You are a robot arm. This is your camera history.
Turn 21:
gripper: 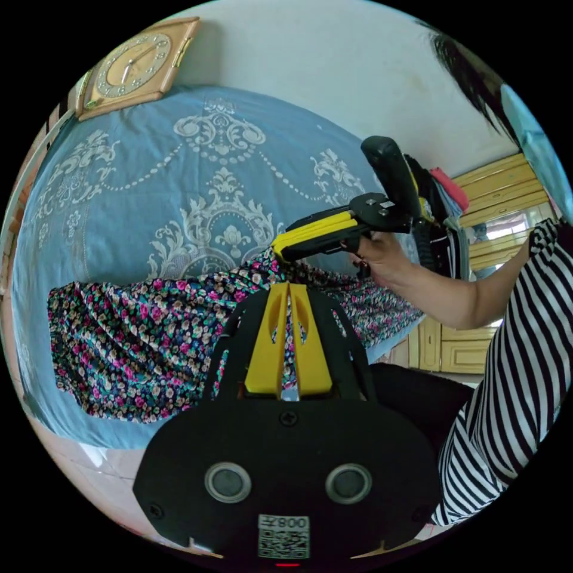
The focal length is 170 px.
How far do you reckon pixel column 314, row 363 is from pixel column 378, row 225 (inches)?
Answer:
about 6.1 inches
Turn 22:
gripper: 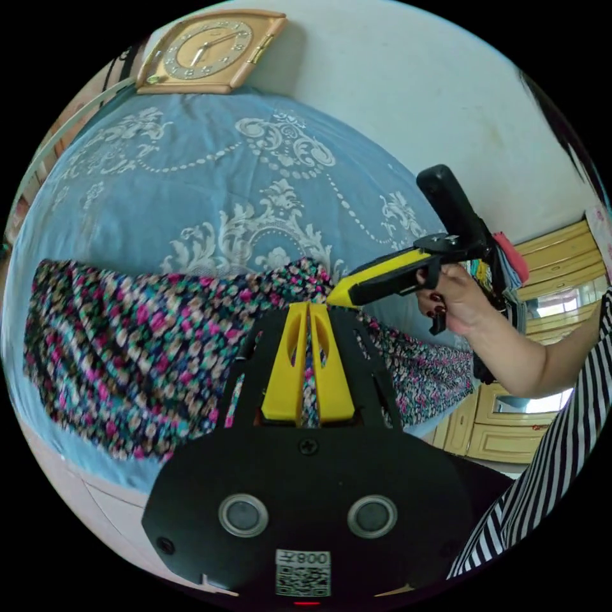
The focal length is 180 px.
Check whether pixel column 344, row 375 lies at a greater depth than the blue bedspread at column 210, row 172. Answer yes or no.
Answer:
no
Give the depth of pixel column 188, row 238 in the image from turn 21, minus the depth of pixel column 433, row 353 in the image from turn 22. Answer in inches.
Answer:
-4.9 inches
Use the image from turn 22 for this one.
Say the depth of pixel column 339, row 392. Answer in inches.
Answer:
about 2.7 inches
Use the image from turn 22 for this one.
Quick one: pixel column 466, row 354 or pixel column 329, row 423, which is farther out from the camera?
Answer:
pixel column 466, row 354
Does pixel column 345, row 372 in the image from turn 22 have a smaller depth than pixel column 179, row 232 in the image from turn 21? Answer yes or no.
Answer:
yes
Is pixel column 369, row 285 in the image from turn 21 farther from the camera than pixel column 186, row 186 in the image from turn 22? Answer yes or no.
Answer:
yes
